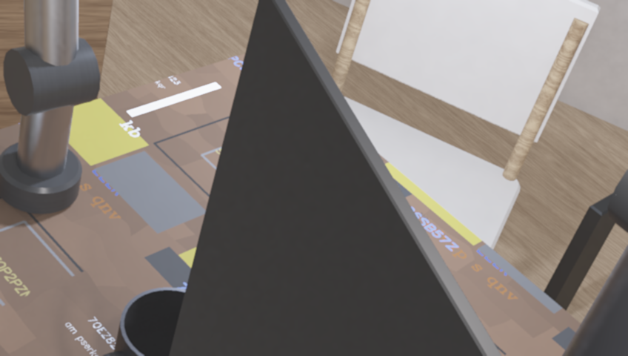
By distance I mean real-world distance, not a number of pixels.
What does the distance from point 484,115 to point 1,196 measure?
1.198m

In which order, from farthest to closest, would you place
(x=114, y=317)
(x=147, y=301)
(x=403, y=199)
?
(x=114, y=317), (x=147, y=301), (x=403, y=199)

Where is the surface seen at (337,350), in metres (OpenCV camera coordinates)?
(0.012, 0.085, 0.557)

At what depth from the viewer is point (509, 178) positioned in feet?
7.097

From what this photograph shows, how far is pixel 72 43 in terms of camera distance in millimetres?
1033

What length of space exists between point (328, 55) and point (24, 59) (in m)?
2.223

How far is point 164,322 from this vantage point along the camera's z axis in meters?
0.979

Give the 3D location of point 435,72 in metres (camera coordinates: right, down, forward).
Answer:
(0.228, -0.198, 2.119)

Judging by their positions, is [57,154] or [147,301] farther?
[57,154]

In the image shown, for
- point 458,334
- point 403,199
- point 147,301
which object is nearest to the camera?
point 458,334

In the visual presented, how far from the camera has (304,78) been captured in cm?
57.3

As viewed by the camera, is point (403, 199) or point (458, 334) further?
point (403, 199)

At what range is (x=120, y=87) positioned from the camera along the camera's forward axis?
285.5 centimetres

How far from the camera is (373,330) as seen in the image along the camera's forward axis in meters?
0.521

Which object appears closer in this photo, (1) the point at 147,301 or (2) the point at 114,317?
(1) the point at 147,301

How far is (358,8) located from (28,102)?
1.145 metres

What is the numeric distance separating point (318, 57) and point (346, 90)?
2535 millimetres

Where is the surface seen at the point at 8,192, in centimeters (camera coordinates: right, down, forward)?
(-30.0, 1.4, 110.7)

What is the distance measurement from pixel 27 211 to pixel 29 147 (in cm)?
6.9

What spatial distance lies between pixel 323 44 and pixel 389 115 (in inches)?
13.34

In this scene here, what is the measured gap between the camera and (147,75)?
2.923 m

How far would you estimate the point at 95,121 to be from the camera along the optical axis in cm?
125.3

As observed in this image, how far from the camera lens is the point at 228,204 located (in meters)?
0.681
